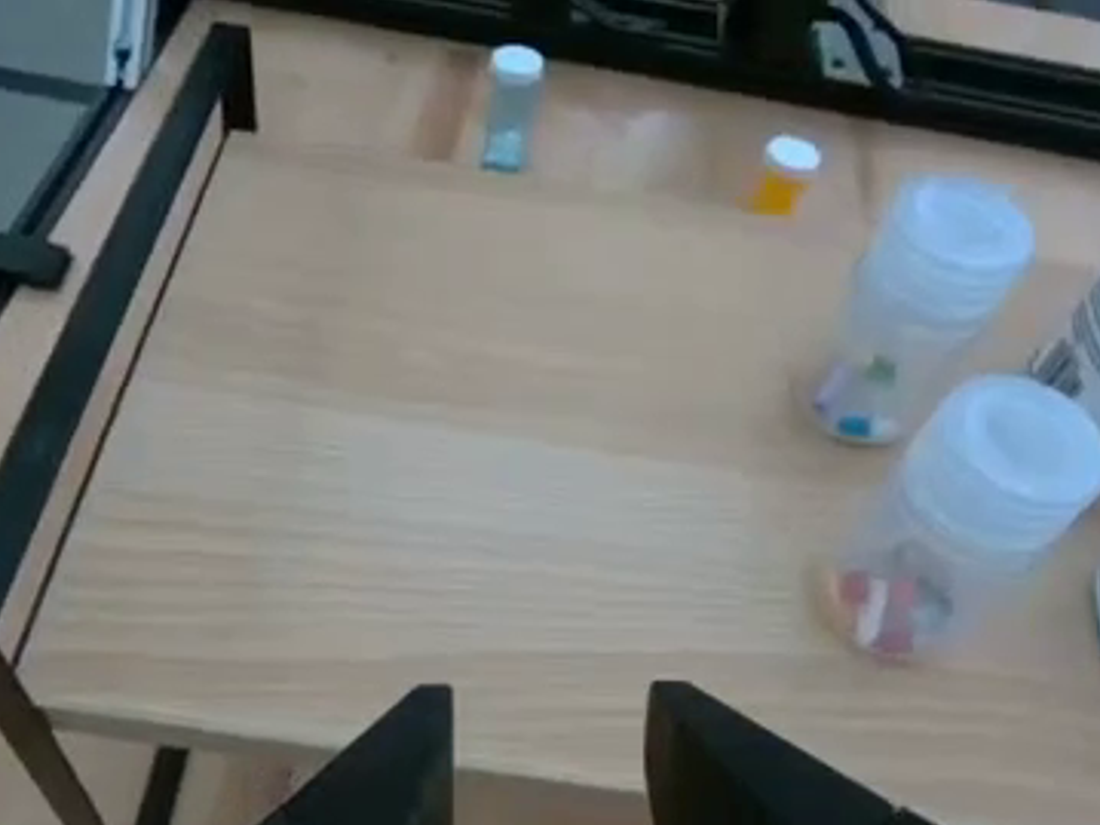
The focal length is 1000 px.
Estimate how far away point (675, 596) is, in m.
0.226
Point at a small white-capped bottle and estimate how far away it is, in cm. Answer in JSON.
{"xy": [948, 256], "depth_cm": 21.3}
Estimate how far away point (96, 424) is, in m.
0.220
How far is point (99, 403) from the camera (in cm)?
21.7
